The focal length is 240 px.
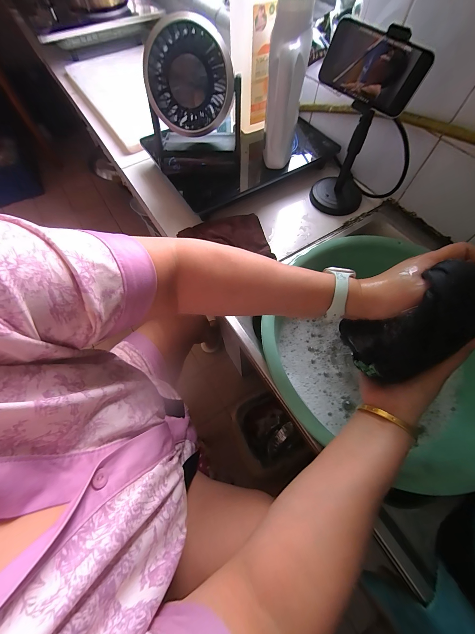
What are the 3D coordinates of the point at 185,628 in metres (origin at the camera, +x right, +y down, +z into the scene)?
(-0.037, 0.222, 0.175)

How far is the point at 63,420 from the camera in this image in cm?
20.0

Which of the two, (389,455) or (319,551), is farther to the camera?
(389,455)

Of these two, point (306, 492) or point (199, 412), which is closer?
point (306, 492)

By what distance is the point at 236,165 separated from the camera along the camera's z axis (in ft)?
1.676

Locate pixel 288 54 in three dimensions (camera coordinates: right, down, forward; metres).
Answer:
(0.077, -0.394, 0.368)

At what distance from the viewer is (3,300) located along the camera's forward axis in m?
0.160

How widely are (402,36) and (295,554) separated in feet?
2.002

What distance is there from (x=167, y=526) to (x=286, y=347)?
32.5cm

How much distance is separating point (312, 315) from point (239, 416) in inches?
25.89

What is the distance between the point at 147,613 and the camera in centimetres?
17.2

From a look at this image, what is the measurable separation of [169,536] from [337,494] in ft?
0.557

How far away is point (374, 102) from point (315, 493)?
52.7cm

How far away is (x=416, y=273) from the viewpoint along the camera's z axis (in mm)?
259

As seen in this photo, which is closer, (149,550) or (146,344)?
(149,550)

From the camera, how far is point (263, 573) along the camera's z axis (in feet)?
0.712

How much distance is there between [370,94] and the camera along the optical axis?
1.192 feet

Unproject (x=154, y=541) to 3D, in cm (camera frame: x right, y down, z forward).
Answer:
(-7.4, 20.0, 21.8)

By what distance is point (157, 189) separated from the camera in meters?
0.571

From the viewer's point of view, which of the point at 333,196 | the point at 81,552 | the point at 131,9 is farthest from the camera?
the point at 131,9

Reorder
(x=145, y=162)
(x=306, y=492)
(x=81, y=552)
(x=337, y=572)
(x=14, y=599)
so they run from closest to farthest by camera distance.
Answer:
(x=14, y=599) → (x=81, y=552) → (x=337, y=572) → (x=306, y=492) → (x=145, y=162)

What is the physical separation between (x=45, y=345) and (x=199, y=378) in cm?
104.1

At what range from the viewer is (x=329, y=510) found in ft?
0.763
